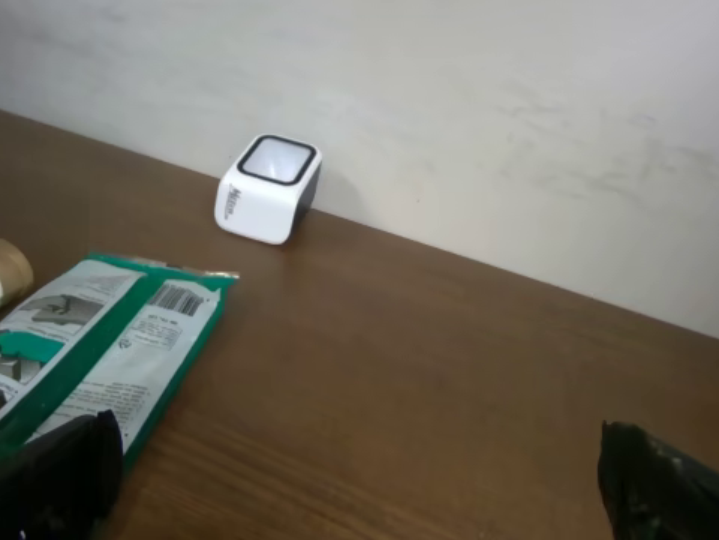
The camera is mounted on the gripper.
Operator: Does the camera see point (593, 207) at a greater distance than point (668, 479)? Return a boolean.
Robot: true
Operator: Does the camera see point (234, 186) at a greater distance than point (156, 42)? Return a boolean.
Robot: false
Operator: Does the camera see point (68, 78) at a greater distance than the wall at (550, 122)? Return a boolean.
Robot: true
